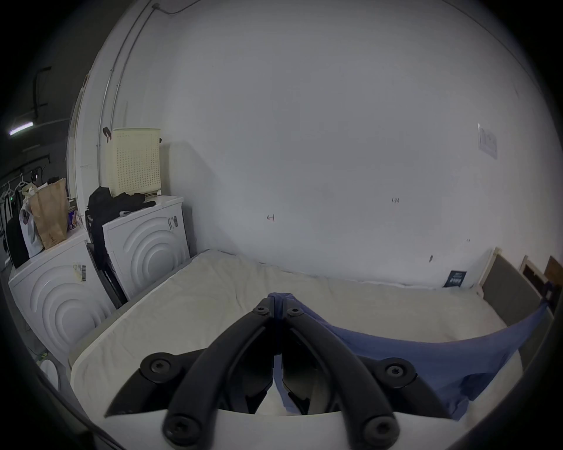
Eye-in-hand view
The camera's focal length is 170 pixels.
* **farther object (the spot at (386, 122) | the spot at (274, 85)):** spot at (274, 85)
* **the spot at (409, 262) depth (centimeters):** 75.6
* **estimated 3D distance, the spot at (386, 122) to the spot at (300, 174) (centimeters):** 51.1
